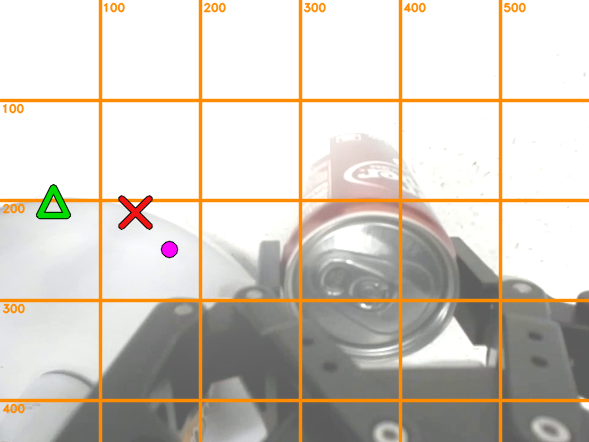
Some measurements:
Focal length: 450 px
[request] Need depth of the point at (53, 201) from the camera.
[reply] 264 mm
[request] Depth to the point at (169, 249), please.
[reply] 282 mm
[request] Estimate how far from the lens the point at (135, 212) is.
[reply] 266 mm
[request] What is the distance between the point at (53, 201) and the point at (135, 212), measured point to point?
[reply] 50 mm
